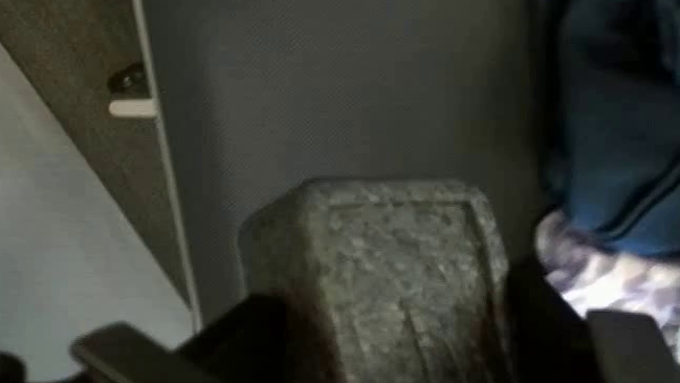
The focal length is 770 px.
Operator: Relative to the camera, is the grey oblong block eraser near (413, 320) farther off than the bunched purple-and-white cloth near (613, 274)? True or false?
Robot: false
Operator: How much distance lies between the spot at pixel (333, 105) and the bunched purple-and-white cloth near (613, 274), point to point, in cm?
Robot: 14.0 cm
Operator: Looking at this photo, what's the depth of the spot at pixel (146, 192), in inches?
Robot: 42.4 in
